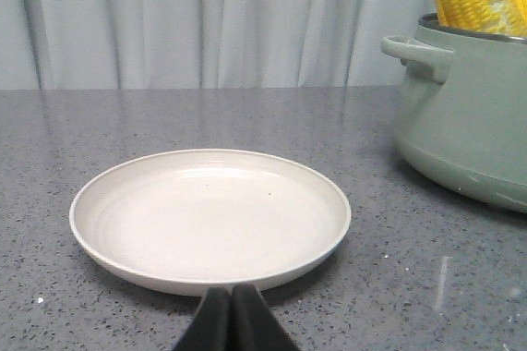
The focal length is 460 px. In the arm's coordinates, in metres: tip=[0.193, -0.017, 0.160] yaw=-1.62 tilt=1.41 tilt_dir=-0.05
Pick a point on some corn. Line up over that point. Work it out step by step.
Corn: pixel (510, 18)
Where the gripper would land: below the picture
Gap right in the picture ≈ 0.210 m
Gap up in the picture ≈ 0.274 m
Picture right, in the arm's axes = (cos(yaw), sin(yaw)) = (cos(-1.62), sin(-1.62)) = (-0.049, -0.999)
Picture up, in the arm's axes = (-sin(yaw), cos(yaw)) = (0.999, -0.049)
Move = gap right * picture right + gap up * picture up = 0.210 * (-0.049, -0.999) + 0.274 * (0.999, -0.049) = (0.263, -0.223) m
Target = tip + move = (0.193, -0.017) + (0.263, -0.223) = (0.456, -0.240) m
Length of the move = sqrt(0.263^2 + (-0.223)^2) = 0.345 m
Lined up to begin with (within 0.02 m)? 0.345 >= 0.02, so no
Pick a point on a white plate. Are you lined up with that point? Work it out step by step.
White plate: pixel (180, 222)
Where the gripper would land: below the picture
Gap right in the picture ≈ -0.031 m
Gap up in the picture ≈ 0.199 m
Picture right, in the arm's axes = (cos(yaw), sin(yaw)) = (cos(-1.62), sin(-1.62)) = (-0.049, -0.999)
Picture up, in the arm's axes = (-sin(yaw), cos(yaw)) = (0.999, -0.049)
Move = gap right * picture right + gap up * picture up = -0.031 * (-0.049, -0.999) + 0.199 * (0.999, -0.049) = (0.200, 0.021) m
Target = tip + move = (0.193, -0.017) + (0.200, 0.021) = (0.393, 0.004) m
Length of the move = sqrt(0.200^2 + 0.021^2) = 0.201 m
Lined up (within 0.02 m)? 0.201 >= 0.02, so no
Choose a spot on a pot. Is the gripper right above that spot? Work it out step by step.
Pot: pixel (463, 127)
Where the gripper would land: below the picture
Gap right in the picture ≈ 0.180 m
Gap up in the picture ≈ 0.238 m
Picture right, in the arm's axes = (cos(yaw), sin(yaw)) = (cos(-1.62), sin(-1.62)) = (-0.049, -0.999)
Picture up, in the arm's axes = (-sin(yaw), cos(yaw)) = (0.999, -0.049)
Move = gap right * picture right + gap up * picture up = 0.180 * (-0.049, -0.999) + 0.238 * (0.999, -0.049) = (0.229, -0.191) m
Target = tip + move = (0.193, -0.017) + (0.229, -0.191) = (0.422, -0.208) m
Length of the move = sqrt(0.229^2 + (-0.191)^2) = 0.298 m
Lined up (within 0.02 m)? 0.298 >= 0.02, so no
